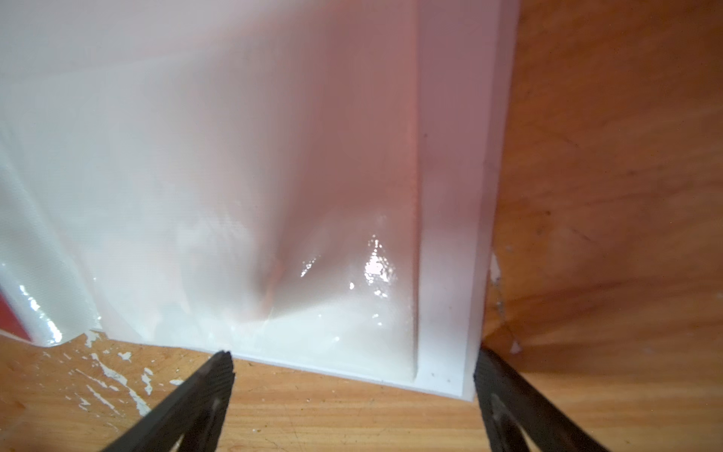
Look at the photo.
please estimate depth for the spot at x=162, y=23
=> about 3.1in
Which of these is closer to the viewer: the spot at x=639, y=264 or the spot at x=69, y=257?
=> the spot at x=639, y=264
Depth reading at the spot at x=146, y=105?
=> about 3.5in
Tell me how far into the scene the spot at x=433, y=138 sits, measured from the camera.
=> about 2.9in
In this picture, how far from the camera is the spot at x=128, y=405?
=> about 7.6in
